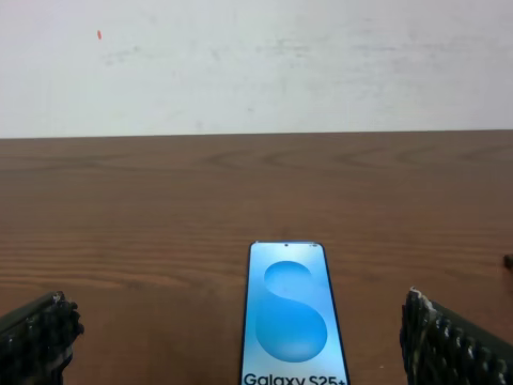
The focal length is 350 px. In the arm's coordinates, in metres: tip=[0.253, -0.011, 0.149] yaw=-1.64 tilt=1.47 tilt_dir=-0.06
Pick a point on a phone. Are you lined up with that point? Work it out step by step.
Phone: pixel (293, 348)
Where the gripper would land if lowered vertically: below the picture
Offset right in the picture ≈ 0.035 m
Offset up in the picture ≈ 0.093 m
Picture right, in the arm's axes = (cos(yaw), sin(yaw)) = (cos(-1.64), sin(-1.64)) = (-0.069, -0.998)
Picture up, in the arm's axes = (-sin(yaw), cos(yaw)) = (0.998, -0.069)
Move = offset right · picture right + offset up · picture up = 0.035 · (-0.069, -0.998) + 0.093 · (0.998, -0.069) = (0.090, -0.041) m
Target = tip + move = (0.253, -0.011) + (0.090, -0.041) = (0.343, -0.052) m
Distance to move = √(0.090² + (-0.041)²) = 0.099 m
Lined up (within 0.02 m)? 0.099 ≥ 0.02, so no
